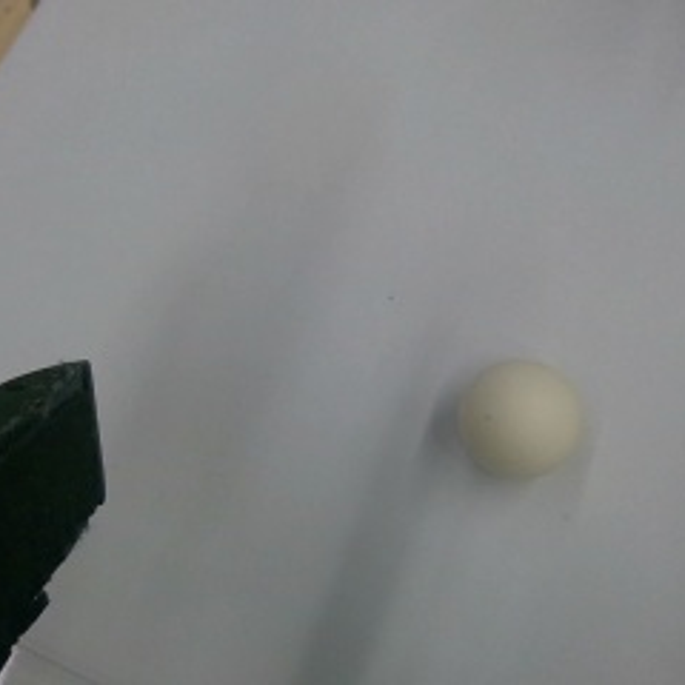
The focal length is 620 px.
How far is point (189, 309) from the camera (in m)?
0.267
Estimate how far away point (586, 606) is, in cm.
21.0
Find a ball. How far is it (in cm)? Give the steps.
Pixel: (518, 418)
Edge pixels: (458, 419), (583, 419)
Apparent span = 583 - 458 = 125 px
Physical span ≈ 4.1 cm
Depth = focal length · physical span / apparent span = 620 · 4.1 / 125 = 20.3 cm
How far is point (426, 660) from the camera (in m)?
0.211
